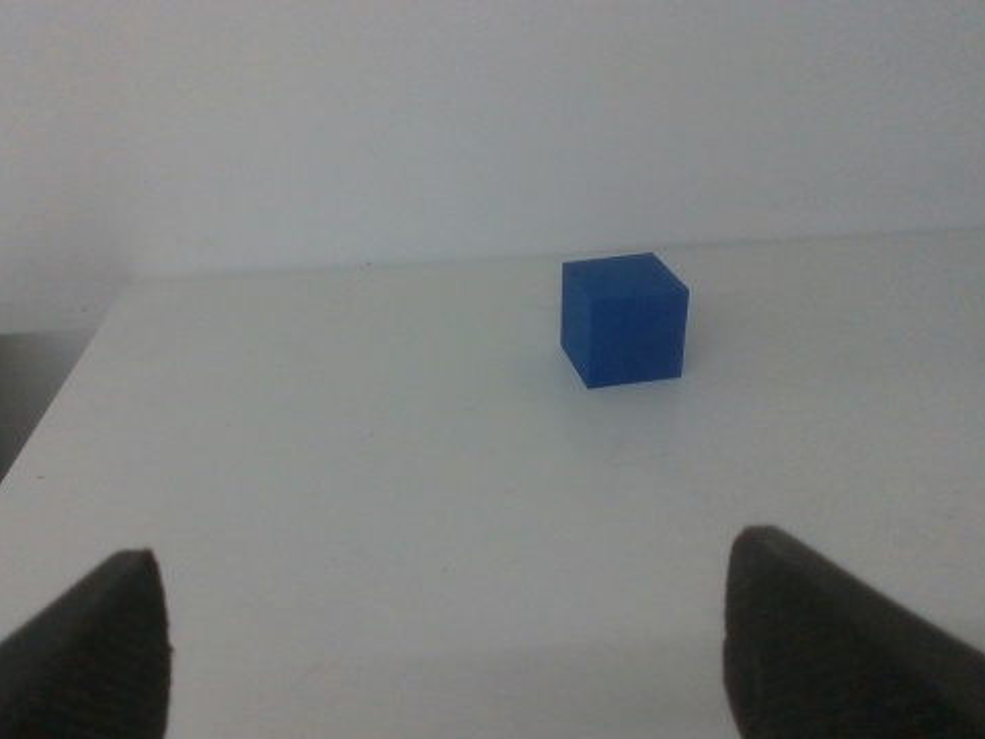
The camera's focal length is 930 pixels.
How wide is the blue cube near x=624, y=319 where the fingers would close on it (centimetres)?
6.5 cm wide.
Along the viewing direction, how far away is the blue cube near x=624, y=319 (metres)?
Looks like 0.466 m.
